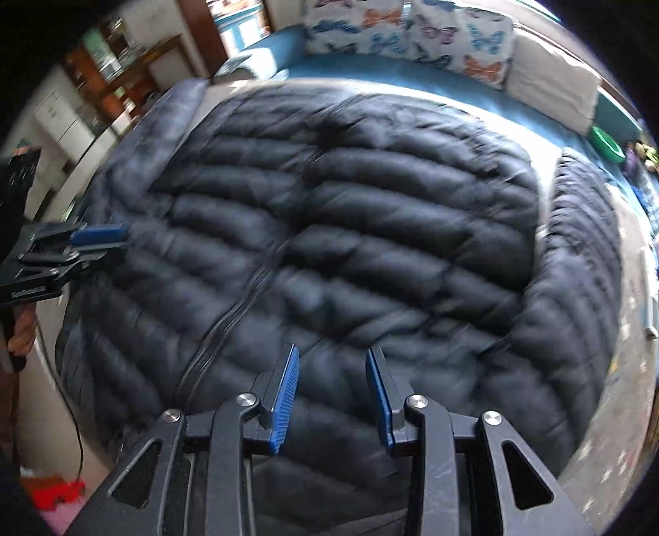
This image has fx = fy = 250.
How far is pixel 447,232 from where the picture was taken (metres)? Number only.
0.158

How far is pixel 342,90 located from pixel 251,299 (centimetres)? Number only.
25.5

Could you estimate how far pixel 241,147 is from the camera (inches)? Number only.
8.3

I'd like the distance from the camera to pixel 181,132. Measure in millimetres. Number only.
274

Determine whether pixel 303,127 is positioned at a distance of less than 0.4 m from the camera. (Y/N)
Y

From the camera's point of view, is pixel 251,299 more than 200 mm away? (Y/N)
N

